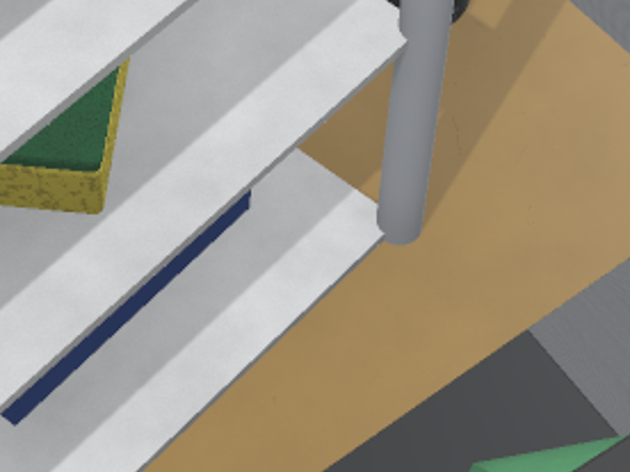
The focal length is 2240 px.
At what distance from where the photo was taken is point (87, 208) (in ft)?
2.830

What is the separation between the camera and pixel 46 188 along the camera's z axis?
854mm

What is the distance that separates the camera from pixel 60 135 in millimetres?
847

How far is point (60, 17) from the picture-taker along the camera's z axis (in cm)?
74.4

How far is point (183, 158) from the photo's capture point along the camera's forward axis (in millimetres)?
886

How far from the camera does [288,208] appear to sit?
104.5cm
